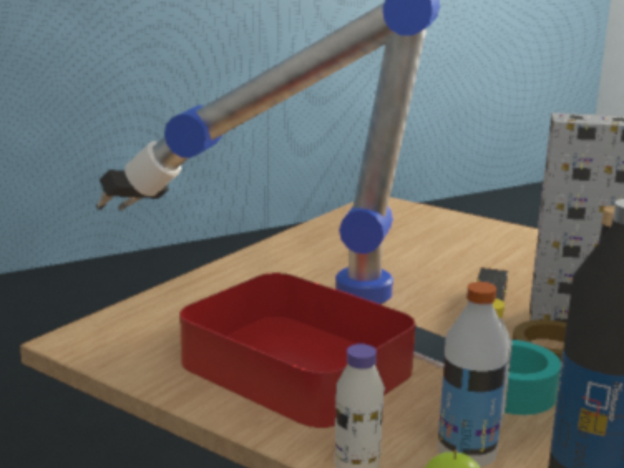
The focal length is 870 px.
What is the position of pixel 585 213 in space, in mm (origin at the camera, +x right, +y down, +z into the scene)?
(379, -29, 1214)

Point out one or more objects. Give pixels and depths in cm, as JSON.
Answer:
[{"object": "bottle", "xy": [359, 414], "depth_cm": 89.8}, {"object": "bin", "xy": [296, 337], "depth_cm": 122.3}]

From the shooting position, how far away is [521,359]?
1117 millimetres

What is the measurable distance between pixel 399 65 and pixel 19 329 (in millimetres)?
1797

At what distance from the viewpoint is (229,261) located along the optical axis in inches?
59.08

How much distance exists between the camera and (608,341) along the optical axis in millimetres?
813

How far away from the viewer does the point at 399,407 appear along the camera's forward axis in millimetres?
1058

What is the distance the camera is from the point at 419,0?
1169 millimetres

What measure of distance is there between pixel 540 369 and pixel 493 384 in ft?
0.696

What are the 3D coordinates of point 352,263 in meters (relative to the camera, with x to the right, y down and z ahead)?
(0.062, 0.044, 1.336)

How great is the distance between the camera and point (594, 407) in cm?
83.9

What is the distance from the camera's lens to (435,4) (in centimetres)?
119.7

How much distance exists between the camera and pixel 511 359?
1.121 m
